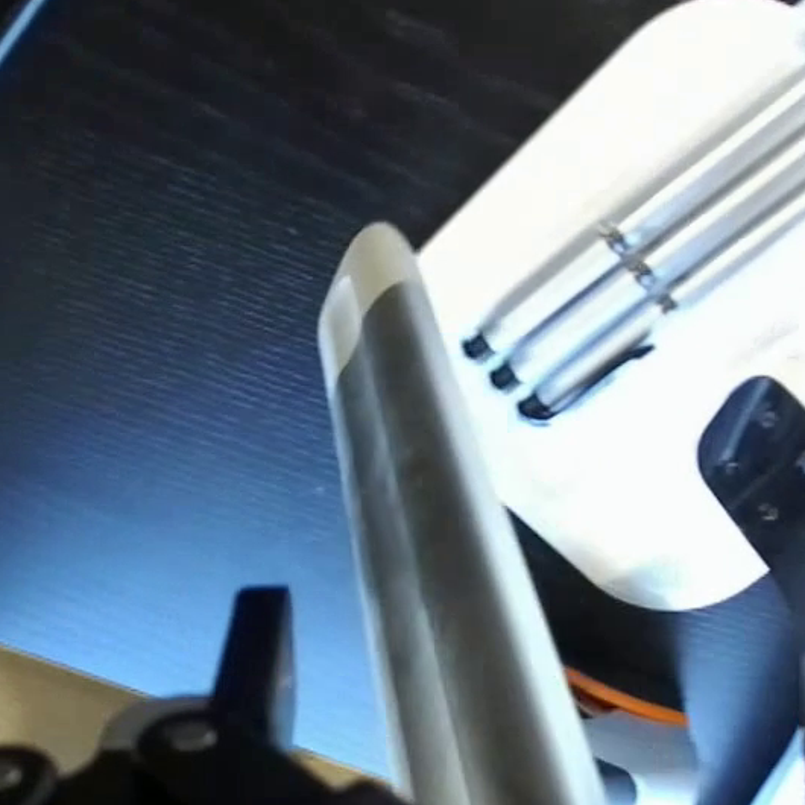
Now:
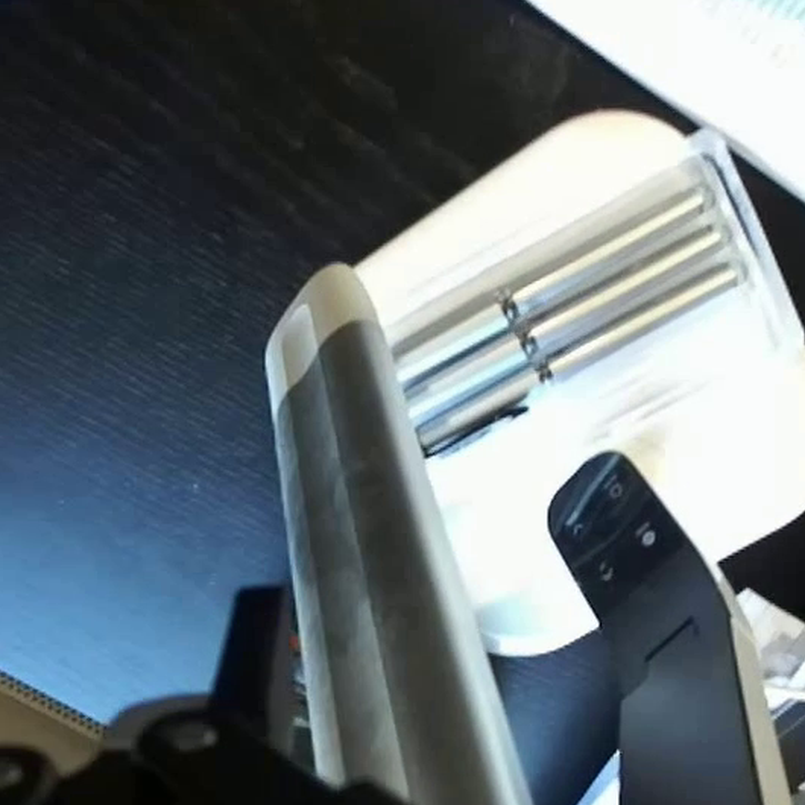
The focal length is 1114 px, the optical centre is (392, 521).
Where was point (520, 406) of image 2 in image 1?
[645, 344]
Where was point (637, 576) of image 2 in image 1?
[804, 513]
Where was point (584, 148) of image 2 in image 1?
[673, 44]
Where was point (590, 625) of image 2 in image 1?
[759, 571]
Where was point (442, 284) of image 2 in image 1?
[541, 230]
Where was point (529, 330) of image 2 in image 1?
[643, 260]
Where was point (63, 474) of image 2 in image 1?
[188, 500]
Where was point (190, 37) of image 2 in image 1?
[224, 24]
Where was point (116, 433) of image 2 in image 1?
[232, 450]
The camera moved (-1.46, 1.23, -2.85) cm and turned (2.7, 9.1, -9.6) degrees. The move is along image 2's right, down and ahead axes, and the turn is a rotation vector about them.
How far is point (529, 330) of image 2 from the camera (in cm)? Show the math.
Same point in image 1: (643, 260)
Lens distortion: small
Corrected for the turn = (643, 260) rotated by (-2.7, -9.1, 9.6) degrees = (495, 350)
Disparity in x = 495 - 529 = -34 px
Pixels from centre = 495 - 392 = 103 px
Depth = (focal length · move right - pixels from centre · move ahead) / disparity = (1114 · (-1.46) - 103 · (-2.85)) / (-34) = (-1626.44 - (-293.55)) / (-34) = -1332.89 / (-34) = 39.2 cm
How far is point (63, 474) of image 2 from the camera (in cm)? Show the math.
Same point in image 1: (188, 500)
Lens distortion: small
Corrected for the turn = (188, 500) rotated by (-2.7, -9.1, 9.6) degrees = (1, 502)
Disparity in x = 1 - 63 = -62 px
Pixels from centre = 1 - 392 = -391 px
Depth = (focal length · move right - pixels from centre · move ahead) / disparity = (1114 · (-1.46) - (-391) · (-2.85)) / (-62) = (-1626.44 - 1114.35) / (-62) = -2740.79 / (-62) = 44.2 cm
